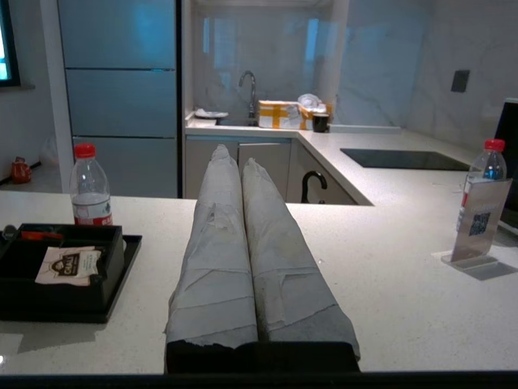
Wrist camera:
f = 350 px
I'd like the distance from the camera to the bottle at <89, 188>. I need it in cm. 56.2 cm from the camera.
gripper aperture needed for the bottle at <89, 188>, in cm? Best guess: 5.9 cm.
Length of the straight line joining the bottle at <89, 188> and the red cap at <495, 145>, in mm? Straight line: 791 mm.
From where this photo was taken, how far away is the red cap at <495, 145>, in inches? It's 27.6 in away.
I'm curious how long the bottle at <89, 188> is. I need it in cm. Maybe 13.2 cm.
